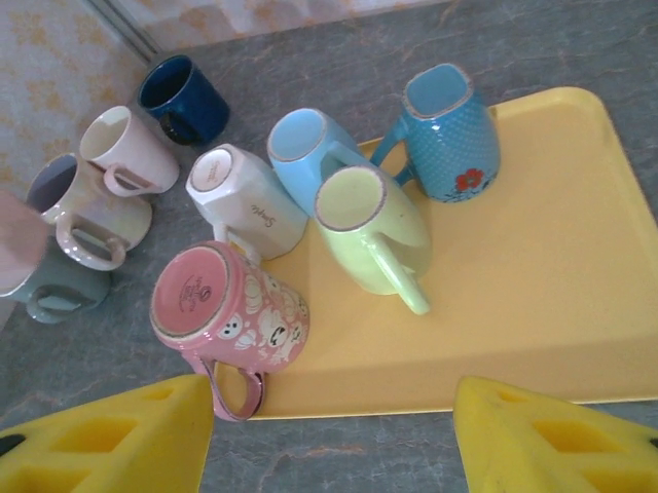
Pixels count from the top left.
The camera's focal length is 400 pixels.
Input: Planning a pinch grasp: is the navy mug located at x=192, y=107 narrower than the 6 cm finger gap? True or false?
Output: False
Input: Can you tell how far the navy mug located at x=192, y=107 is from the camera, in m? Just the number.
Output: 0.510
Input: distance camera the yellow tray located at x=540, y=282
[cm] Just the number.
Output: 31.3
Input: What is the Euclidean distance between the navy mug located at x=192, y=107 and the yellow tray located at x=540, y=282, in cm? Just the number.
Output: 44.4
